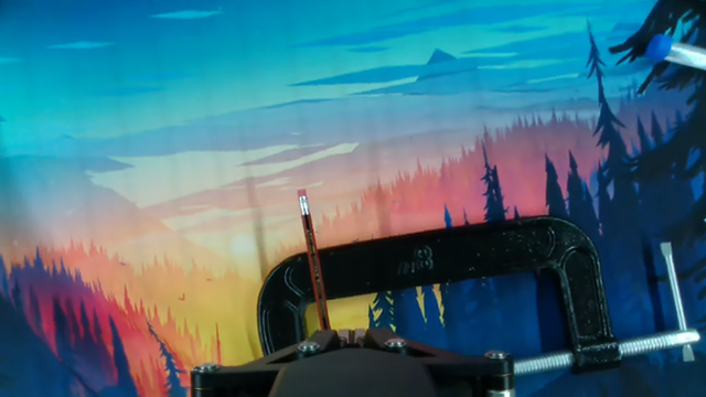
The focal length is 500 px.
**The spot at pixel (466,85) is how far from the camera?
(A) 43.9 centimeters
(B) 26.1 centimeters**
A

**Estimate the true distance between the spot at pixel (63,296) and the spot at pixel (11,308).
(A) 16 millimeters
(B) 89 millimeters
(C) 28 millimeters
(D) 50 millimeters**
D

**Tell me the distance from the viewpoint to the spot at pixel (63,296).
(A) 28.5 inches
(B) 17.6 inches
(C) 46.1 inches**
B

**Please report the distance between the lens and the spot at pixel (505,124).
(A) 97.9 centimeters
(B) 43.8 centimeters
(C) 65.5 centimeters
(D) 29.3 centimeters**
B

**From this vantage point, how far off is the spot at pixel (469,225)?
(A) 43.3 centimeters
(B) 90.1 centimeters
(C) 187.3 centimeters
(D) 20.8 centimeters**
A

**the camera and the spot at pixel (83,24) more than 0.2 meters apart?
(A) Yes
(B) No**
A

